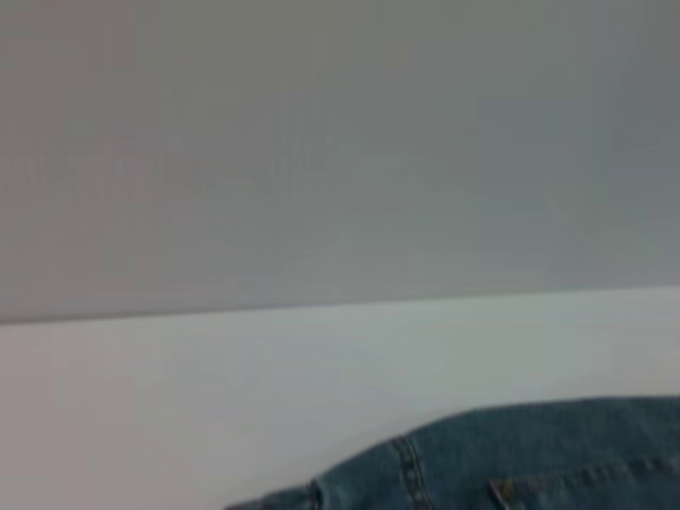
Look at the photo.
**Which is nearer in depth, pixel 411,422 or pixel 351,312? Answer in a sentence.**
Pixel 411,422 and pixel 351,312 differ in depth, and the closer of them is pixel 411,422.

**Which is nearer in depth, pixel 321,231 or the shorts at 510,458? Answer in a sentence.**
Looking at pixel 321,231 and the shorts at 510,458, what sits nearer the lens is the shorts at 510,458.

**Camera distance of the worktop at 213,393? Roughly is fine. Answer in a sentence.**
Along the camera's viewing axis, the worktop at 213,393 is 37 cm out.

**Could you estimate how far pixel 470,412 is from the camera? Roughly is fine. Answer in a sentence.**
From where the picture was taken, pixel 470,412 is about 37 cm away.

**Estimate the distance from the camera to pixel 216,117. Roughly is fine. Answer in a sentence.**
Relative to the camera, pixel 216,117 sits at a depth of 36 cm.

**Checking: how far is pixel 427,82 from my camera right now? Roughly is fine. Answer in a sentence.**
The scene depth at pixel 427,82 is 37 cm.

